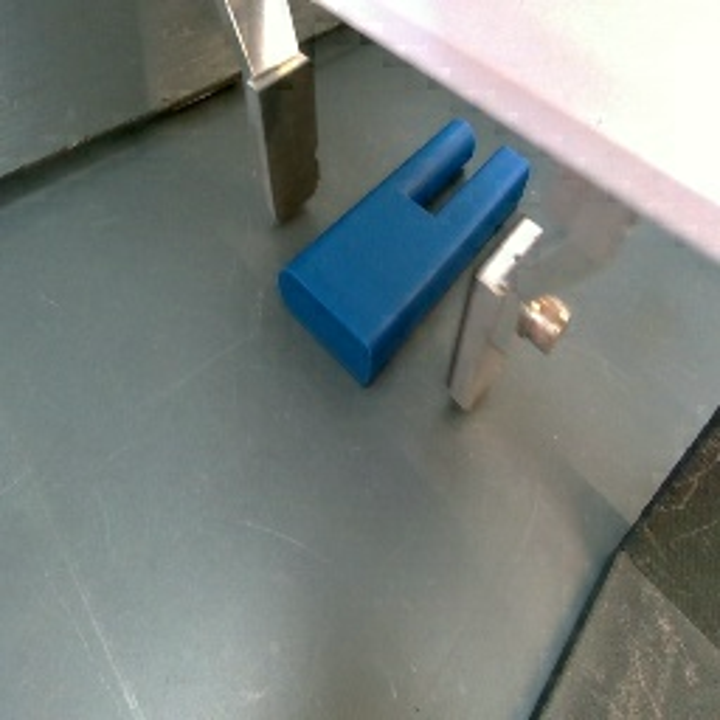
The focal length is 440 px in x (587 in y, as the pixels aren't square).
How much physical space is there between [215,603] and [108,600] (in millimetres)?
25

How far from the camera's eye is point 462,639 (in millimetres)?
104

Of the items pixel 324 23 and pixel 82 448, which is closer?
pixel 82 448

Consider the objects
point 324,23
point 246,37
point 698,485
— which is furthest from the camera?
point 324,23

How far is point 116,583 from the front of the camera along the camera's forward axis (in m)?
0.104

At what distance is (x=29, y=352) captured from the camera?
5.27 inches

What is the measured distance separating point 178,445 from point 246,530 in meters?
0.028

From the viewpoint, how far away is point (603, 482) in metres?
0.125

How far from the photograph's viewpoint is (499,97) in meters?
0.071

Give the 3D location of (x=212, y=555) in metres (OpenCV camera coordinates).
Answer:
(-0.035, 0.037, 0.109)

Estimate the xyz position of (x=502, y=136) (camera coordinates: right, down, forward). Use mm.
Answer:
(72, -80, 209)

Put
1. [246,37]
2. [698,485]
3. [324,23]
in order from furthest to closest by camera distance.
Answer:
[324,23] > [246,37] > [698,485]

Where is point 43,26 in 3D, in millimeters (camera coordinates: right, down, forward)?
(-115, -94, 163)

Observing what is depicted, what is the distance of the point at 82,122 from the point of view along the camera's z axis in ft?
0.562

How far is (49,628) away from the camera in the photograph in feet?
0.325

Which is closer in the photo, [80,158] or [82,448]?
[82,448]

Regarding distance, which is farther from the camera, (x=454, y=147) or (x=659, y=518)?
(x=454, y=147)

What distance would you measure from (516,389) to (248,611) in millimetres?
93

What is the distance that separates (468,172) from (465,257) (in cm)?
5.4

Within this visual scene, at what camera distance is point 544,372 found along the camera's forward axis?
143mm

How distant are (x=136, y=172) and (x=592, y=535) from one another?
0.189 meters

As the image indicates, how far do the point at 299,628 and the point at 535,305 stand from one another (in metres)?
0.079

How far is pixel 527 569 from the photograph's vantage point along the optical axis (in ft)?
0.369
